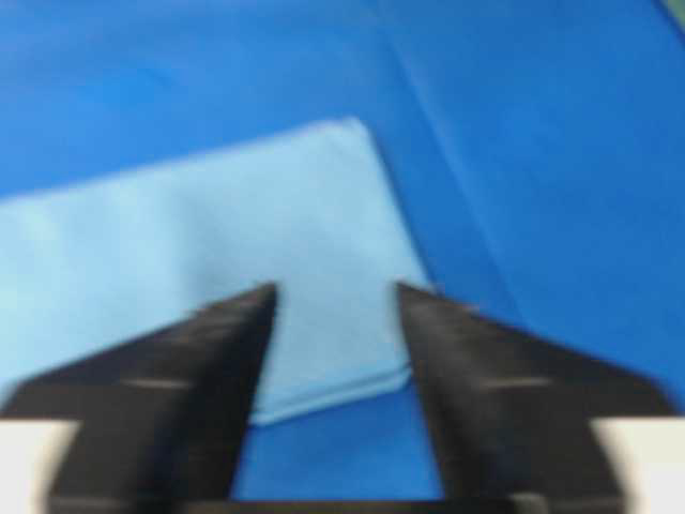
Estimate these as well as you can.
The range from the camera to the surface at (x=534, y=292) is 333mm.
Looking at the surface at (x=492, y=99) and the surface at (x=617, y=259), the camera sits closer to the surface at (x=617, y=259).
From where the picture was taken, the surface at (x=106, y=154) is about 387mm away.
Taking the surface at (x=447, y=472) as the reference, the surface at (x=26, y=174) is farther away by 264mm.
